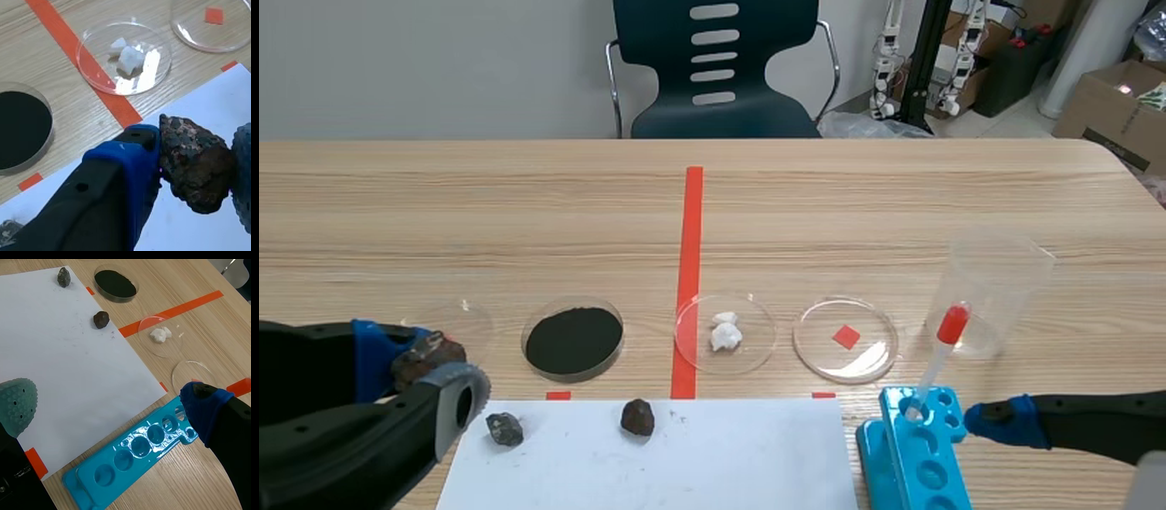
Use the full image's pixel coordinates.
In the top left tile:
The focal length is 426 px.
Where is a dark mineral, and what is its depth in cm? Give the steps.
Location: (188, 157)
Opposite edges: (158, 163), (235, 165)
Apparent size = sqrt((235 - 158)^2 + (165 - 163)^2) = 77 px
Real size ≈ 2.5 cm
Depth = focal length * real size / apparent size = 426 * 2.5 / 77 = 13.8 cm
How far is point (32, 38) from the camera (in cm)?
42.1
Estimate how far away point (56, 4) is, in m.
0.443
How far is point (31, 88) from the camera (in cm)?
39.0
